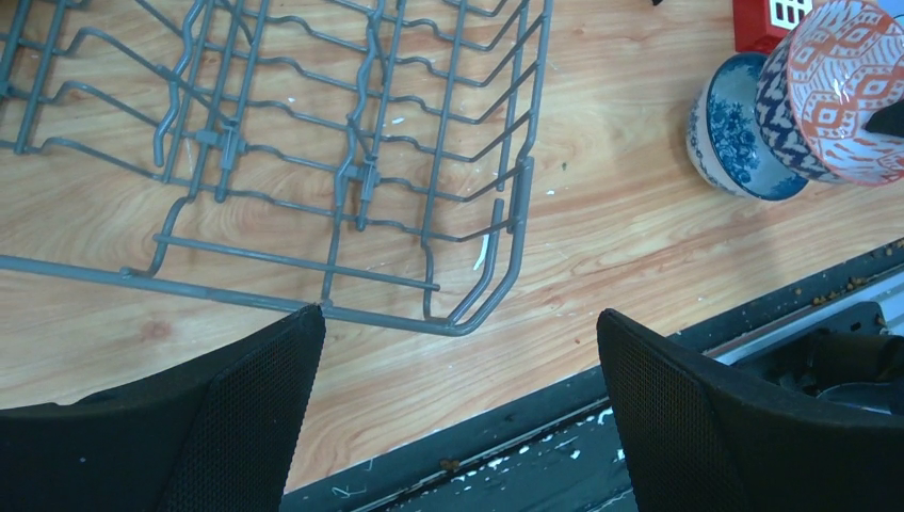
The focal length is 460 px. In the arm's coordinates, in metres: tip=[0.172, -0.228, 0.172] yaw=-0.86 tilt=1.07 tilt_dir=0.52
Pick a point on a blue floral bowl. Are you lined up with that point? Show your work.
Blue floral bowl: at (732, 159)
Where the gripper would land if it went straight down: (408, 322)
Error right in the picture ≈ 0.256 m
Error up in the picture ≈ 0.132 m
Picture right, in the arm's axes = (cos(yaw), sin(yaw)) = (cos(-0.86), sin(-0.86)) = (0.652, -0.758)
Picture up, in the arm's axes = (-sin(yaw), cos(yaw)) = (0.758, 0.652)
Move = error right × picture right + error up × picture up = 0.256 × (0.652, -0.758) + 0.132 × (0.758, 0.652) = (0.267, -0.108) m
Target = tip + move = (0.172, -0.228) + (0.267, -0.108) = (0.439, -0.336) m
Distance to move = √(0.267² + (-0.108)²) = 0.288 m
Lined up (within 0.02 m)? 0.288 ≥ 0.02, so no
